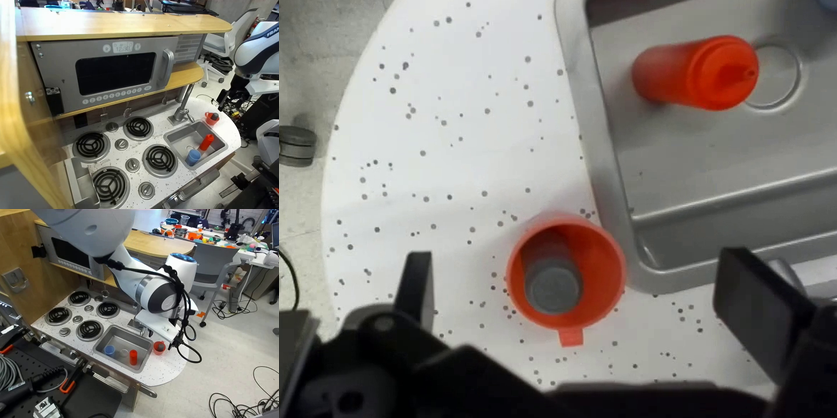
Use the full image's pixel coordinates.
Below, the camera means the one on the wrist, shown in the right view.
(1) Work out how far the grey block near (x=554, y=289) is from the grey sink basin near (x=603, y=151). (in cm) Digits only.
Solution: 7.6
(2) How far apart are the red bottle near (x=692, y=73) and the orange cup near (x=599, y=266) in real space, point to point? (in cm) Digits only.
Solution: 9.6
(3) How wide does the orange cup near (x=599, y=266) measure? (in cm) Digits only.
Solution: 5.4
